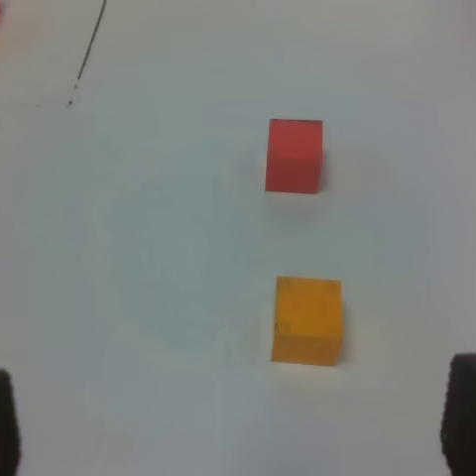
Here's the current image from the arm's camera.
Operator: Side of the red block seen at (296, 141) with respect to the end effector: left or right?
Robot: Right, I think.
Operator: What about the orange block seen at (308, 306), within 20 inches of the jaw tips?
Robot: Yes
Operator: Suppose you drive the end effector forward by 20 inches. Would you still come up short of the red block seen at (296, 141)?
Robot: No
